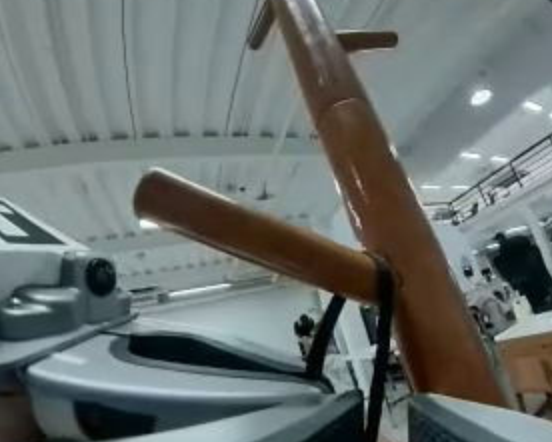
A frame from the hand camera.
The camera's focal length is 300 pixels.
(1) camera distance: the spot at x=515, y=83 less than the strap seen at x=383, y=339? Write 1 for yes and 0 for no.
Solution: 0
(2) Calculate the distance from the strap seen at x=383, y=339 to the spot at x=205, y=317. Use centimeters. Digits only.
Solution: 562.6
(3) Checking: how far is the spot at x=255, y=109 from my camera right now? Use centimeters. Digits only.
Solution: 235.9
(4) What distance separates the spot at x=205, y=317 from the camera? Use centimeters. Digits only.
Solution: 533.8
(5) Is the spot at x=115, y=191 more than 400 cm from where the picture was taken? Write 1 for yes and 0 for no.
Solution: 0
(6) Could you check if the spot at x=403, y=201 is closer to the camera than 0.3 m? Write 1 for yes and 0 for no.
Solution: 1
